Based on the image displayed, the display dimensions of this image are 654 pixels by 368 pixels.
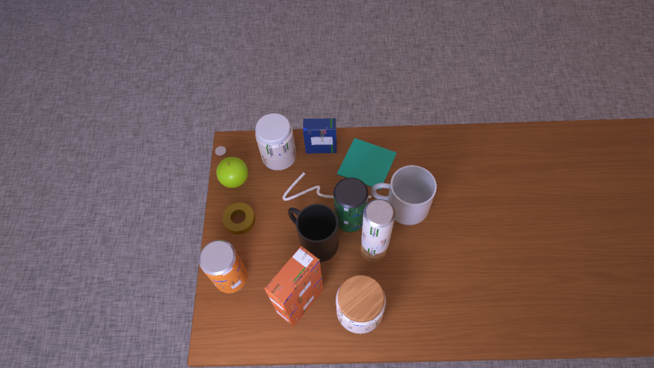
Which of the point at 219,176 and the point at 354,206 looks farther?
the point at 219,176

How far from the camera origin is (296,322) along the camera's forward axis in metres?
0.900

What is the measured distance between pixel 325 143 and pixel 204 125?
1.303 m

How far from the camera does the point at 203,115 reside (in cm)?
223.1

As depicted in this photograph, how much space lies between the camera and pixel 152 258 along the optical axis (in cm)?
189.7

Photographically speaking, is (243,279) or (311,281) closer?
(311,281)

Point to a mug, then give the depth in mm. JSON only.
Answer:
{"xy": [409, 191], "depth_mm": 1023}

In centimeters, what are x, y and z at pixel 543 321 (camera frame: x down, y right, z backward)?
(25.7, 40.4, -88.7)

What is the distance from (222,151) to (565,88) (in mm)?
1820

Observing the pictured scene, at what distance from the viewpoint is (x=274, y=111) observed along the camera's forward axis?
222.8cm

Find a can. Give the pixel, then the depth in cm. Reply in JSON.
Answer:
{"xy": [223, 266], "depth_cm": 83.1}

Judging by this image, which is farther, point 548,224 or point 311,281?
point 548,224

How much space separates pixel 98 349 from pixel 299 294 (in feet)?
4.233

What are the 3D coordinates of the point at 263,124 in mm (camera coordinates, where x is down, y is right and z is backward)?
(-123, -130, -982)

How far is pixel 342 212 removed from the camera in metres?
0.910

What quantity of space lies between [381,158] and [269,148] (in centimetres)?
25.5

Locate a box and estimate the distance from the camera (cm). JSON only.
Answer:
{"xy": [296, 286], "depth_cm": 75.5}

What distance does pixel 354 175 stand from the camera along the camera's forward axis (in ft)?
3.434

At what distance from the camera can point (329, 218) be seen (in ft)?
3.061

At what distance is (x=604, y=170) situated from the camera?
103.5cm
